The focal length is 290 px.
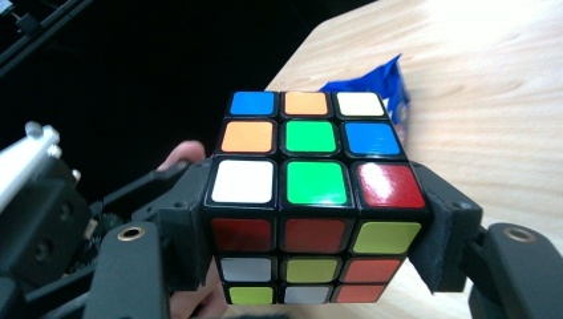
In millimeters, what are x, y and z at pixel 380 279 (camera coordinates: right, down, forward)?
(33, 40, 95)

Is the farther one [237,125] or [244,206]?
[237,125]

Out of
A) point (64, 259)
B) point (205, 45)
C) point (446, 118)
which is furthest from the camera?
point (205, 45)

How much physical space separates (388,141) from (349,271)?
43mm

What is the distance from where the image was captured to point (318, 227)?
7.6 cm

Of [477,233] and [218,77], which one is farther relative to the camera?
[218,77]

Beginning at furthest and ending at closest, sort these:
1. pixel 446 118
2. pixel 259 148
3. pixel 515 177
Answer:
1. pixel 446 118
2. pixel 515 177
3. pixel 259 148

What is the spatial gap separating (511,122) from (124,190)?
264 mm

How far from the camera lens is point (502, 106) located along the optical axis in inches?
8.67

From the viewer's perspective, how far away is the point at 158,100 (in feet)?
3.158

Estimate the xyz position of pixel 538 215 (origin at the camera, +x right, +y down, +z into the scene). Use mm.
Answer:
(146, 32, 162)

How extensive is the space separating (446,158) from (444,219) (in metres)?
0.176

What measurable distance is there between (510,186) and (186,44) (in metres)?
1.038

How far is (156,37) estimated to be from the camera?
0.942 m

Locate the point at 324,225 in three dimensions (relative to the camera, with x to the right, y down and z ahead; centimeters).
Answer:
(1.2, 1.7, 7.6)

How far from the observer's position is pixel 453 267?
7.3 cm

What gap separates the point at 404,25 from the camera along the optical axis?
0.391 metres

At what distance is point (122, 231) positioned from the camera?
64mm

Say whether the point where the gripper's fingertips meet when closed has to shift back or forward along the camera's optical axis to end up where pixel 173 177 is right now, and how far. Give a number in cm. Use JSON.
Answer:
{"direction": "forward", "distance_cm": 5.4}

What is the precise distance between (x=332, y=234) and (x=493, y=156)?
183mm

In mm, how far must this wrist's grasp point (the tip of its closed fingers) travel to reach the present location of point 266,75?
1161

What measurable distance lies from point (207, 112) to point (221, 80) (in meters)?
0.135

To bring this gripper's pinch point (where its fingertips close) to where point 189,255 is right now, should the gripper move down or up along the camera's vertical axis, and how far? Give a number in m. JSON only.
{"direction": "down", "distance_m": 0.017}

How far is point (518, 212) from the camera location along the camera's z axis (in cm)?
16.9

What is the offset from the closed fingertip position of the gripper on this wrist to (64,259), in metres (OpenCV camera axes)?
(-0.109, 0.040, 0.020)

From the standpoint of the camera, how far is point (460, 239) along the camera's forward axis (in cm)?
7.0

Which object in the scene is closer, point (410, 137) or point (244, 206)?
point (244, 206)
